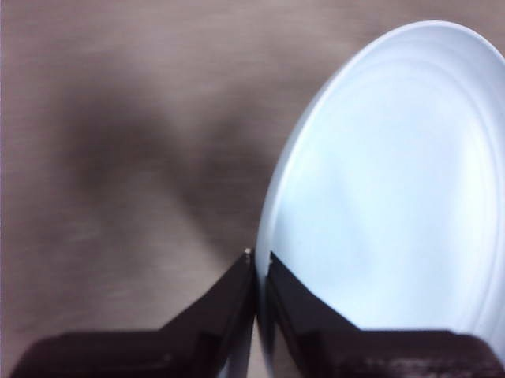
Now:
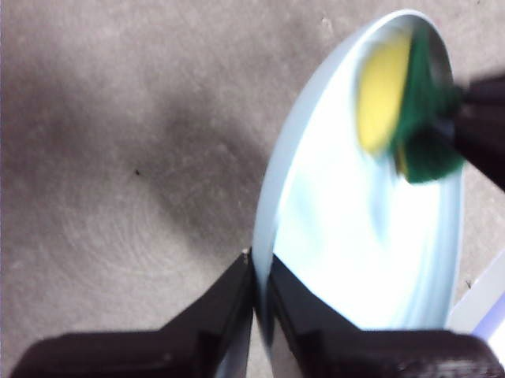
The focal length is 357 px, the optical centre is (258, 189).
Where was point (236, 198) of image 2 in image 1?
hidden
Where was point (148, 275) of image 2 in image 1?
hidden
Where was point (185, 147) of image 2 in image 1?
hidden
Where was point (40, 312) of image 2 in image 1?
hidden
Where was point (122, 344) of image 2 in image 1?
on the gripper
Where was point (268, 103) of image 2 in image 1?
hidden
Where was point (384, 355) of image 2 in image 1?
on the gripper
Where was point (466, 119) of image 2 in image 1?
out of view
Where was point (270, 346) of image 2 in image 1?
on the gripper
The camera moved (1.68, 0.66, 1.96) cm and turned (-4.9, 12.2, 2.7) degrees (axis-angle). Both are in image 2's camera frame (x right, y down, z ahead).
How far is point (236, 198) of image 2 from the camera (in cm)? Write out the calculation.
In image 1: hidden, so can't triangulate
Depth ≈ 27.4 cm
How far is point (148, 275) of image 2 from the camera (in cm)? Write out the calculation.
In image 1: hidden, so can't triangulate
Depth ≈ 24.2 cm
